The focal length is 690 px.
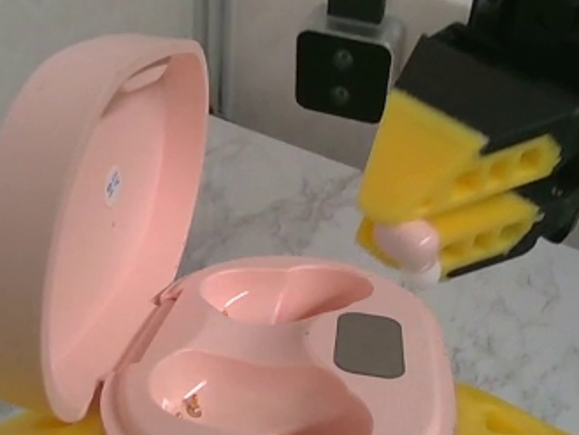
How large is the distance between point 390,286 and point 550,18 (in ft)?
0.51

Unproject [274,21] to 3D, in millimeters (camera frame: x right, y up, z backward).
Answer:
(-18, 236, -831)

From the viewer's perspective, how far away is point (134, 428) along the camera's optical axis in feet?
0.23

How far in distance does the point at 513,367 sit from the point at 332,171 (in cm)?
30.9

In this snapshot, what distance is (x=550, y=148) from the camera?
0.706 ft

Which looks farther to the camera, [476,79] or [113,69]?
[476,79]

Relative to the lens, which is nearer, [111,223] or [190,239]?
[111,223]

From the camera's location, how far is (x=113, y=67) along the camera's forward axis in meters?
0.07

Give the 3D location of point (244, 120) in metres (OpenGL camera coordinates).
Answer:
(-0.061, 0.131, -0.929)

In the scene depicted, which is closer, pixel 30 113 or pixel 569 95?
pixel 30 113

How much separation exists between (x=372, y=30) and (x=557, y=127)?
0.315 ft

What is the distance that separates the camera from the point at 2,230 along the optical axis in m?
0.07

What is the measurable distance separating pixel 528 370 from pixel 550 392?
2.3 centimetres

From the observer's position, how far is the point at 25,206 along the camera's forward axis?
0.212 feet

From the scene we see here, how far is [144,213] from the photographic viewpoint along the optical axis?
10.6 centimetres

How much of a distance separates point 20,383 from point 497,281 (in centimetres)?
60.6

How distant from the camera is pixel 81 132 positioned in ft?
0.21

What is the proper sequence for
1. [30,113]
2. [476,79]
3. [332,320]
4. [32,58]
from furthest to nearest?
[32,58], [476,79], [332,320], [30,113]

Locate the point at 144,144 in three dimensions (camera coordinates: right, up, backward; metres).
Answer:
(-0.022, 0.011, -0.102)

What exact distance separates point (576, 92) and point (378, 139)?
0.226ft

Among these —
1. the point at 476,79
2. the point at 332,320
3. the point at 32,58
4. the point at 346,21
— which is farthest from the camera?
the point at 32,58

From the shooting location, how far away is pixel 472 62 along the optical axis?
8.85 inches

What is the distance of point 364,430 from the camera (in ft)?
0.24
